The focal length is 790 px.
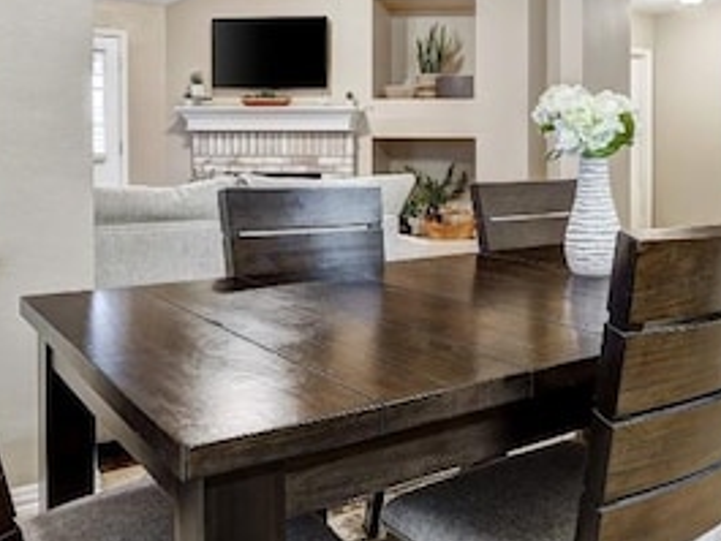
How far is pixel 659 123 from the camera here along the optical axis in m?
7.90

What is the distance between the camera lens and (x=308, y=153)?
7.38m

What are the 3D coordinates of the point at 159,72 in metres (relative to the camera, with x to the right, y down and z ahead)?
(-1.91, -1.97, 7.98)

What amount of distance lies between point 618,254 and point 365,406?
351 mm

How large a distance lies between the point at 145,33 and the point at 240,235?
6.57 meters

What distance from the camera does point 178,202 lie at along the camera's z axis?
322 centimetres

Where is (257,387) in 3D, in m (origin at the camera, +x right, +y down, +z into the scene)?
(-0.12, 0.14, 1.08)

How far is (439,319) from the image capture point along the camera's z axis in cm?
143

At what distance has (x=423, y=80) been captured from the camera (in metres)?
7.14

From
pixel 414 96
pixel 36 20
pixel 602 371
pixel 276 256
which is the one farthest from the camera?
pixel 414 96

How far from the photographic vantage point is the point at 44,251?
249 centimetres

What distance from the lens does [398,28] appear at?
756cm

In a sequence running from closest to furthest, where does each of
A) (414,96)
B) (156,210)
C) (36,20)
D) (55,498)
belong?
(55,498) < (36,20) < (156,210) < (414,96)

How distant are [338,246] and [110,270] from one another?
4.57ft

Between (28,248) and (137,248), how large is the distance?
717mm

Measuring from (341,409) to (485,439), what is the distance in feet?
0.88

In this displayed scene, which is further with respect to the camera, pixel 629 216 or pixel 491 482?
pixel 629 216

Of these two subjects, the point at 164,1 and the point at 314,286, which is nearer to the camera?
the point at 314,286

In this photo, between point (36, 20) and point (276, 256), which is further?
point (36, 20)

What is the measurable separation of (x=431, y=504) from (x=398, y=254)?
2.39m

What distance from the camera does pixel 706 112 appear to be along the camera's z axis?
7.42 meters

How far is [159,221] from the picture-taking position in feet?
10.6

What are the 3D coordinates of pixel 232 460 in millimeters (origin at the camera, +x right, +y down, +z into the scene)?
(-125, 193, 898)
